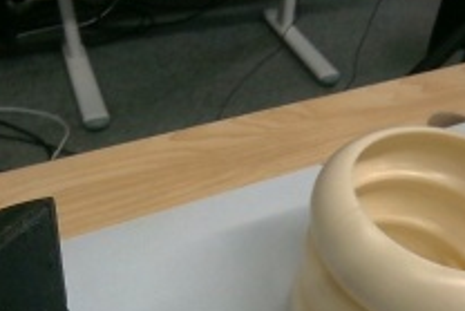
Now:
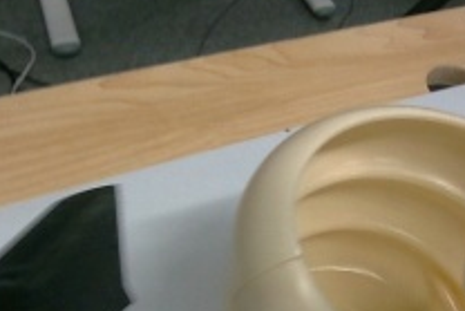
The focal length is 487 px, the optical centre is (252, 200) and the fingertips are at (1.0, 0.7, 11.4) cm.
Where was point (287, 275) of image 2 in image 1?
[355, 219]
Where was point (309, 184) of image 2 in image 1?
[357, 180]
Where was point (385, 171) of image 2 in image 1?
[407, 174]
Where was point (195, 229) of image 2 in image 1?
[260, 236]
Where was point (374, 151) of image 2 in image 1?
[397, 160]
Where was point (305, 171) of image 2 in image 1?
[355, 163]
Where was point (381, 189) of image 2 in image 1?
[405, 190]
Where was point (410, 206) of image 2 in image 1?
[426, 203]
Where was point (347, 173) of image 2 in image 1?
[381, 175]
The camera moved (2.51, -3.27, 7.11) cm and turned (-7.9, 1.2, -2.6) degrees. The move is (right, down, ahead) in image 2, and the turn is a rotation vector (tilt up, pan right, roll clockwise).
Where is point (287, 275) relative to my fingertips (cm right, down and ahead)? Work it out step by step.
In image 1: (355, 219)
Lens distortion: small
Corrected for the turn = (355, 219) rotated by (7.9, -1.2, 2.6) degrees = (345, 156)
Parallax in y = 156 − 275 = -119 px
Pixels from centre = 156 − 200 = -44 px
Depth = (focal length × move down − pixels from centre × move ahead) ÷ parallax = (487 × (-3.27) − (-44) × 7.11) ÷ (-119) = (-1592.49 − (-312.84)) ÷ (-119) = -1279.65 ÷ (-119) = 10.8 cm
Right of the camera = (x − centre x) × depth ÷ focal length = (287 − 252) × 10.8 ÷ 487 = 0.8 cm
Down from the camera = (y − centre y) × depth ÷ focal length = (275 − 200) × 10.8 ÷ 487 = 1.7 cm
Offset = (right, down, depth) − fingertips = (0.8, 1.7, 10.8) − (1.0, 0.7, 11.4) = (-0.2, 1.0, -0.6) cm
Is that point where the fingertips would close? yes
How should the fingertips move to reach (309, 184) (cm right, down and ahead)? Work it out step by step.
In image 1: (357, 180)
Lens distortion: small
Corrected for the turn = (357, 180) rotated by (7.9, -1.2, 2.6) degrees = (350, 117)
Parallax in y = 117 − 184 = -67 px
Pixels from centre = 117 − 200 = -83 px
Depth = (focal length × move down − pixels from centre × move ahead) ÷ parallax = (487 × (-3.27) − (-83) × 7.11) ÷ (-67) = (-1592.49 − (-590.13)) ÷ (-67) = -1002.36 ÷ (-67) = 15.0 cm
Right of the camera = (x − centre x) × depth ÷ focal length = (309 − 252) × 15.0 ÷ 487 = 1.8 cm
Down from the camera = (y − centre y) × depth ÷ focal length = (184 − 200) × 15.0 ÷ 487 = -0.5 cm
Offset = (right, down, depth) − fingertips = (1.8, -0.5, 15.0) − (1.0, 0.7, 11.4) = (0.8, -1.2, 3.6) cm
Is that point where the fingertips would close? no
